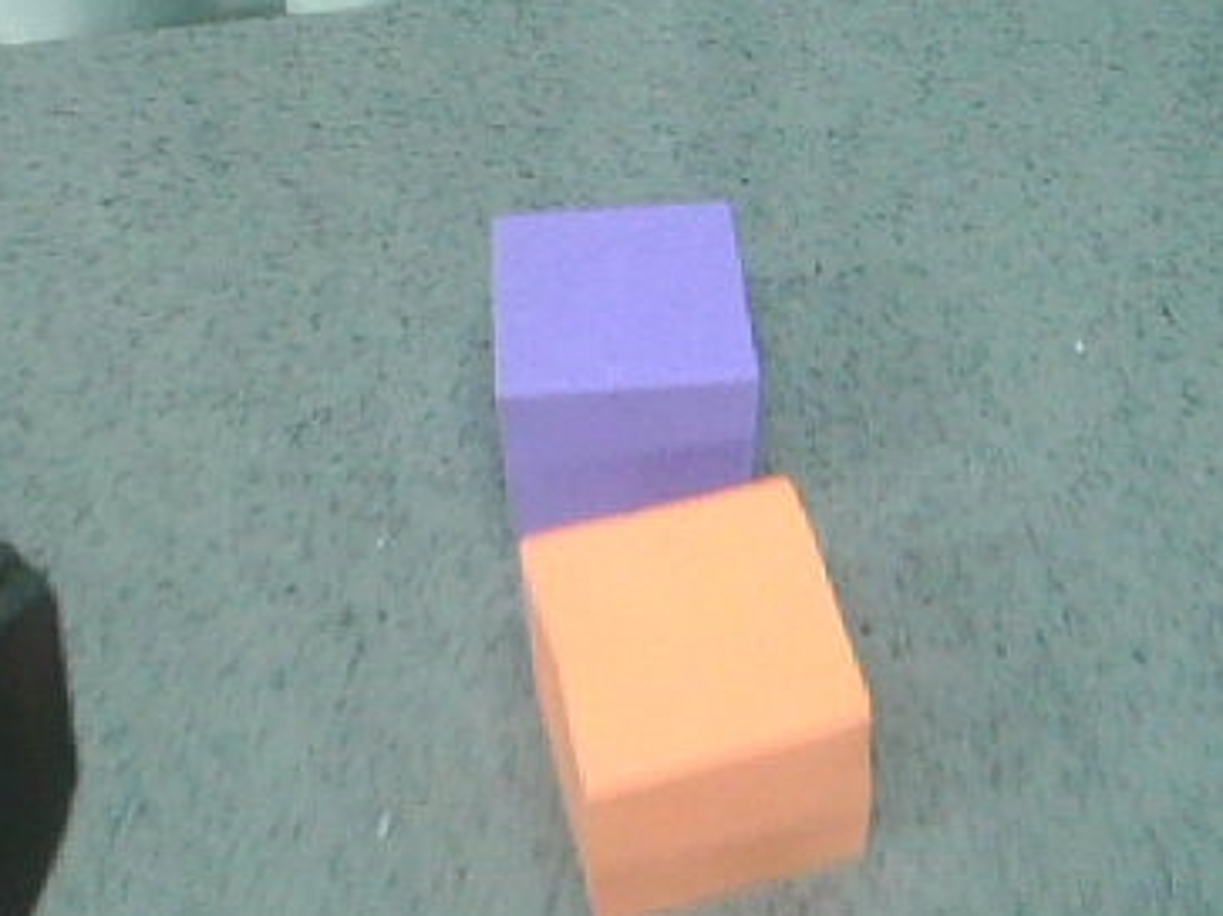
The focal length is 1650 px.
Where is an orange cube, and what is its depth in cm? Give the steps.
Location: (705, 702)
Opposite edges: (656, 507), (750, 883)
Apparent size = √((750 - 656)² + (883 - 507)²) = 388 px
Physical size ≈ 7.9 cm
Distance from the camera = focal length · physical size / apparent size = 1650 · 7.9 / 388 = 33.6 cm
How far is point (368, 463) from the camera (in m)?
0.430
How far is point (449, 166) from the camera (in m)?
0.509
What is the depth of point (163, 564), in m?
0.409
